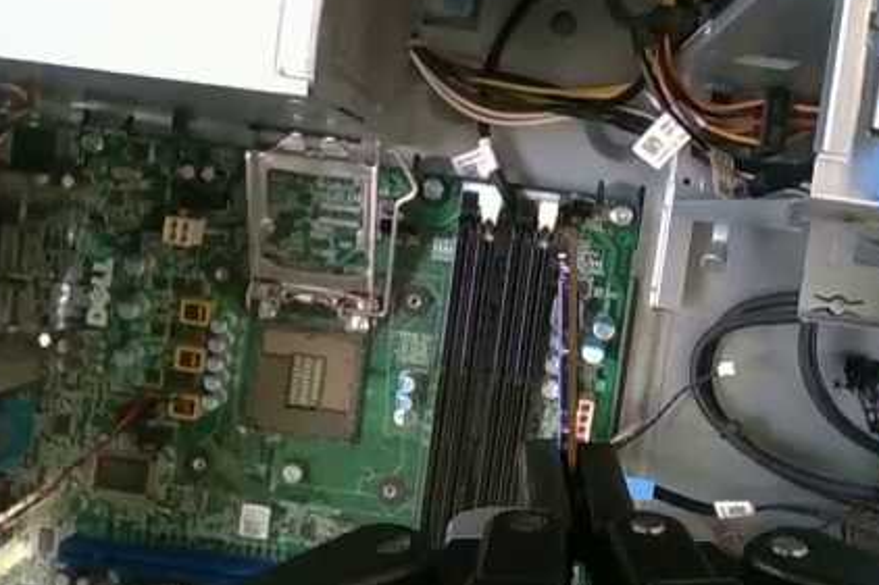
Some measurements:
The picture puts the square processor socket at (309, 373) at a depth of 31 centimetres.
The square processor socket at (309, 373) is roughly 4 centimetres across.
